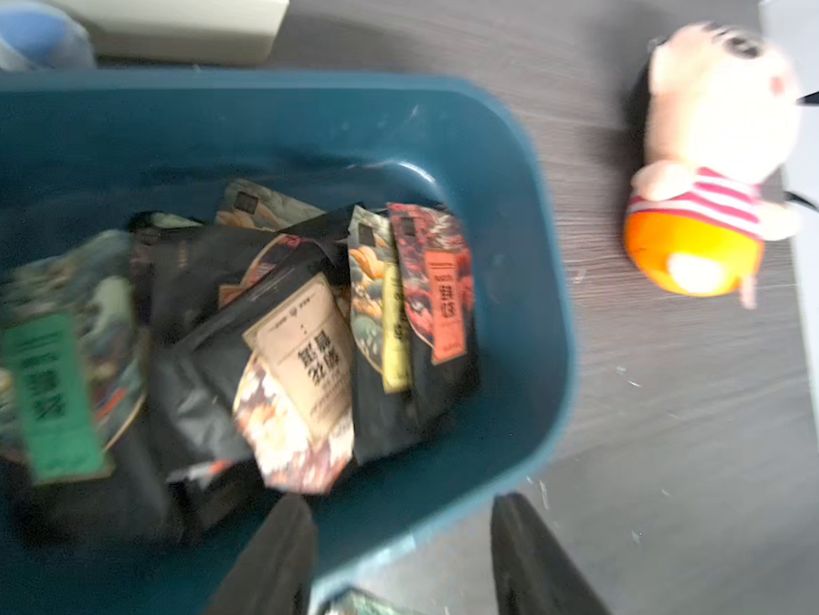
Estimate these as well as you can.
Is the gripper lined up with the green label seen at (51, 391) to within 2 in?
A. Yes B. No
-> B
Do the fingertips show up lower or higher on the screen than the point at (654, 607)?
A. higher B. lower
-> A
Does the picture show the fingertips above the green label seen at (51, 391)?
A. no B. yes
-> A
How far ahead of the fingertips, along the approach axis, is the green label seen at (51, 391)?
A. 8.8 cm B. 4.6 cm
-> B
